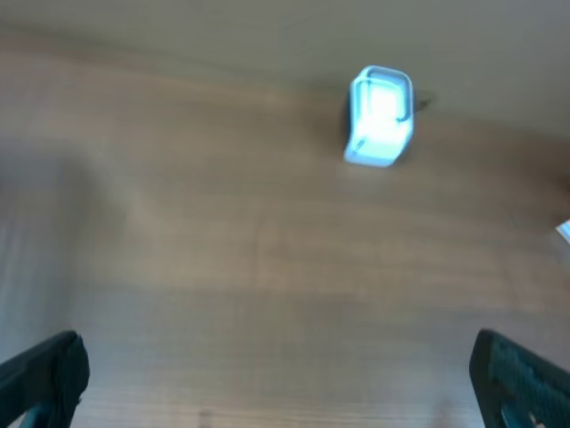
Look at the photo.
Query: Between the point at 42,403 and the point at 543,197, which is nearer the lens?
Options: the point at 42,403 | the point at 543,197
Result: the point at 42,403
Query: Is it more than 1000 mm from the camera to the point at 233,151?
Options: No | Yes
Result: No
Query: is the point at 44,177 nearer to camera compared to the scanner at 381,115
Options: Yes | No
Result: Yes
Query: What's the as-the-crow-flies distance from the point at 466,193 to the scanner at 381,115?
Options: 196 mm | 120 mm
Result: 196 mm
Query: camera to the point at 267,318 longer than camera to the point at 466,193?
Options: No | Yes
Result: No
